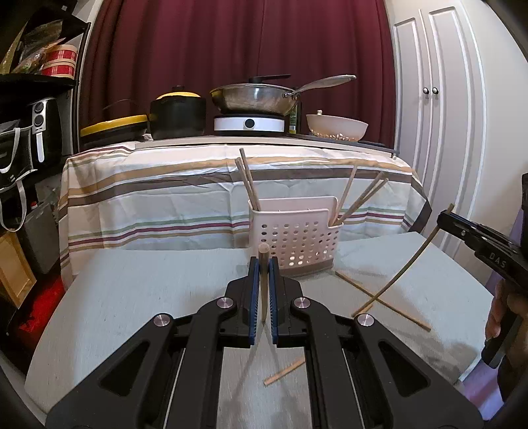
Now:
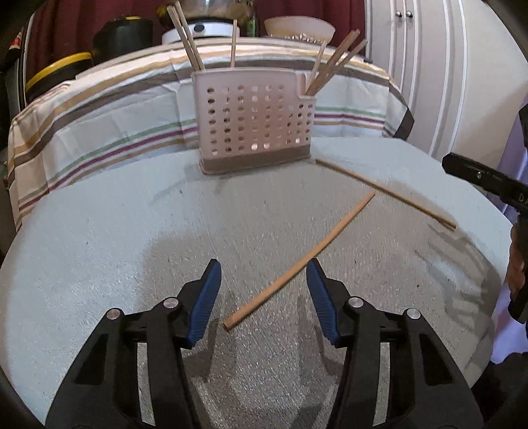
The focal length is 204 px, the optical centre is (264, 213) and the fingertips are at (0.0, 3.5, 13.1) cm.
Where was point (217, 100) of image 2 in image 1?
[269, 233]
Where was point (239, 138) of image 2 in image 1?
[281, 258]
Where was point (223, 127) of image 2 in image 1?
[270, 251]
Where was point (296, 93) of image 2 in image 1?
[326, 225]
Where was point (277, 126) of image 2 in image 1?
[309, 250]
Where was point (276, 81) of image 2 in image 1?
[312, 219]
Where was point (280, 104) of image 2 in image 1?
[313, 234]
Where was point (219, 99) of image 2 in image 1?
[270, 232]
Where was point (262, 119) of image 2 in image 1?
[299, 246]
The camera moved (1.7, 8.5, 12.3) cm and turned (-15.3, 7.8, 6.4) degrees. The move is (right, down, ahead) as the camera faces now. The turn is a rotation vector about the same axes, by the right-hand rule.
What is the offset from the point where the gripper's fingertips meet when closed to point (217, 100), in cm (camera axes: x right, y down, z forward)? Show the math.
In image 1: (269, 233)
Lens distortion: too large to triangulate
Depth ≈ 22.5 cm
Right of the camera ≈ -5.9 cm
Down from the camera ≈ -14.3 cm
From the fingertips = (right, down, depth) − fingertips = (-5.9, -14.3, 22.5) − (0.0, 3.5, 13.1) = (-5.9, -17.8, 9.4) cm
Between the fingers? no
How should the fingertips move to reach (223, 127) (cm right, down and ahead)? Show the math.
In image 1: (270, 251)
Lens distortion: too large to triangulate
Depth ≈ 25.2 cm
Right of the camera ≈ -5.4 cm
Down from the camera ≈ -11.4 cm
From the fingertips = (right, down, depth) − fingertips = (-5.4, -11.4, 25.2) − (0.0, 3.5, 13.1) = (-5.4, -14.9, 12.1) cm
Between the fingers? no
